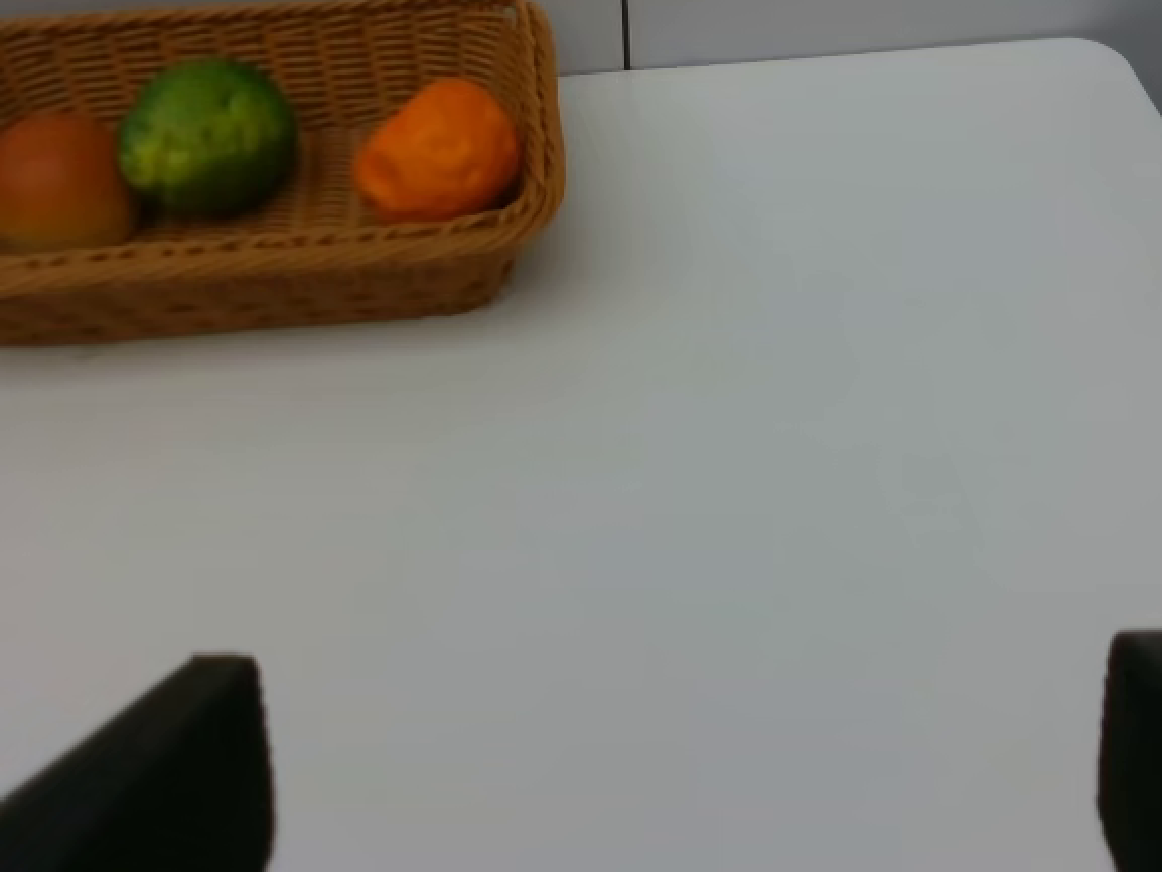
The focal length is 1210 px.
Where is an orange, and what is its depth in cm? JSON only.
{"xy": [440, 162], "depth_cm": 51.4}
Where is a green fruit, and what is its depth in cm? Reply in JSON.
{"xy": [208, 137], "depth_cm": 55.2}
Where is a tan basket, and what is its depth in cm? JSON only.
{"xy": [311, 258], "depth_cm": 48.6}
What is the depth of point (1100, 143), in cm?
63.8
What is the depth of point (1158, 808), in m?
0.11
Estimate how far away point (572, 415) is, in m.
0.51
